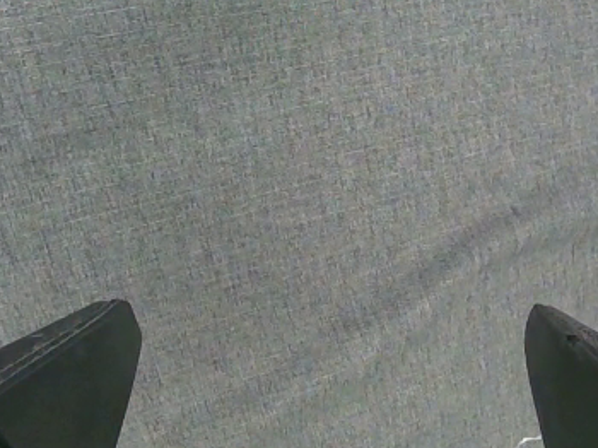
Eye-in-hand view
Q: What's the camera's distance to the placemat @ (310,132)? Round it.
A: About 31 cm
Q: whats closer to the camera the surface at (199,212) or the surface at (91,370)
A: The surface at (91,370)
Q: which is nearer, the surface at (574,414) or the surface at (103,282)
A: The surface at (574,414)
